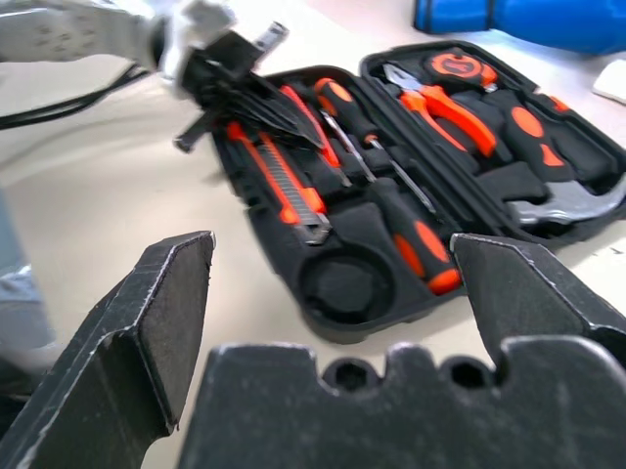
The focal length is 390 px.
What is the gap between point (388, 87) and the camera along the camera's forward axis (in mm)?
339

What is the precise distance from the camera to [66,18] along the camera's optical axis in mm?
264

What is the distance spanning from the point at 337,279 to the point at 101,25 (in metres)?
0.249

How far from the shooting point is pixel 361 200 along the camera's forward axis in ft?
0.896

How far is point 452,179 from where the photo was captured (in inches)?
10.59

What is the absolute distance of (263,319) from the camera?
22.2cm

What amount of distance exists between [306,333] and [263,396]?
0.573 feet

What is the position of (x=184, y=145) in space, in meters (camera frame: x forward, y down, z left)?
(0.280, -0.065, 0.092)

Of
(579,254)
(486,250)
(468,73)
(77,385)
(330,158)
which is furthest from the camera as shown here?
(468,73)

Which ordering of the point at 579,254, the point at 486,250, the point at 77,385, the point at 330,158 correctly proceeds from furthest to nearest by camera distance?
the point at 330,158
the point at 579,254
the point at 486,250
the point at 77,385

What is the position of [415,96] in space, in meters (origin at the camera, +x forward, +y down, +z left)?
(0.326, -0.117, -0.090)

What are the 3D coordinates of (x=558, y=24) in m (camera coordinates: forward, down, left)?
(0.361, -0.199, -0.237)

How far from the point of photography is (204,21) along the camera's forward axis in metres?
0.246

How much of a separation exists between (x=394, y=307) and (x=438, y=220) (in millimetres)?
78

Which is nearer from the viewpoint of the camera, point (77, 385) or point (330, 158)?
point (77, 385)

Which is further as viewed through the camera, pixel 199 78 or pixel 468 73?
pixel 468 73

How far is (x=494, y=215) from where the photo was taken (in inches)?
9.73

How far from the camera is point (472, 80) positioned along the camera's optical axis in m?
0.344

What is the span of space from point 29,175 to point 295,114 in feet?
0.699

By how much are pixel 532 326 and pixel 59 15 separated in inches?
13.17

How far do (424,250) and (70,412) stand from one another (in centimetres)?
21.1

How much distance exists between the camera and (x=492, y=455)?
39 mm
